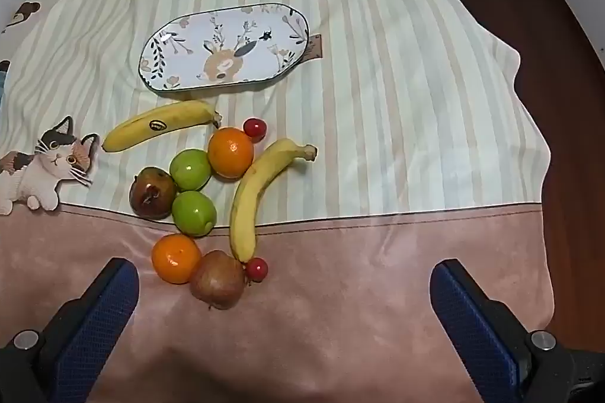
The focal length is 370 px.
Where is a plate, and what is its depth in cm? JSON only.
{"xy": [167, 35], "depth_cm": 58.9}
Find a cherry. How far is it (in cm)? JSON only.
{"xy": [258, 269], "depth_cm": 42.1}
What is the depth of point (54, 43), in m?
0.62
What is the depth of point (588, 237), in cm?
109.6
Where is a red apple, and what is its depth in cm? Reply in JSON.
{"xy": [218, 278], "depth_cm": 40.4}
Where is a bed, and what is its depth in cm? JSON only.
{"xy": [405, 278], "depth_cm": 38.6}
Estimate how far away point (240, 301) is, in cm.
41.8
